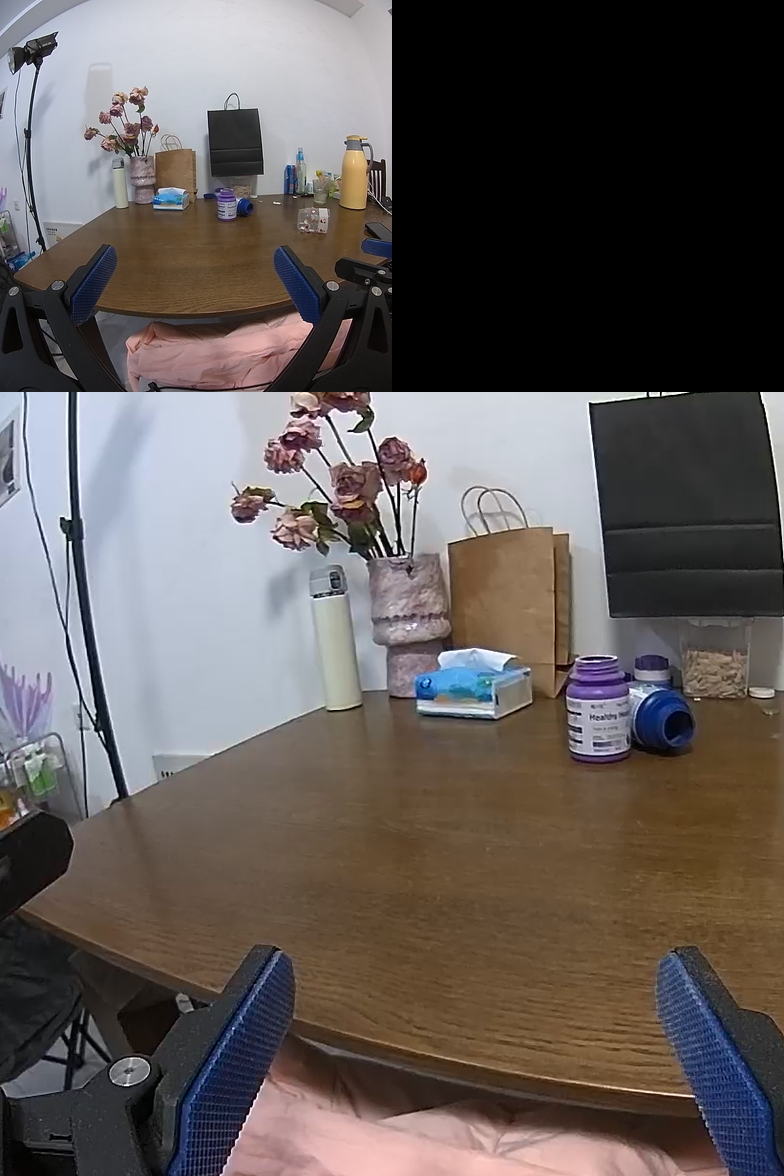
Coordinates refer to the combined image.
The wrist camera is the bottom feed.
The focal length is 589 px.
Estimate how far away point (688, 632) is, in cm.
77.7
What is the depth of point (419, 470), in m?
0.72
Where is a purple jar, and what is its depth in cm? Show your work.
Position in the image: (598, 710)
Edge pixels: (565, 710), (629, 708)
Size in pixels = √((629 - 565)² + (710 - 708)²) = 64 px
Physical size ≈ 6.2 cm
Distance = focal length · physical size / size in pixels = 589 · 6.2 / 64 = 57.1 cm
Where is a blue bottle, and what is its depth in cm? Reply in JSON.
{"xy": [661, 718], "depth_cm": 54.6}
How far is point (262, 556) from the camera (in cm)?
109.9
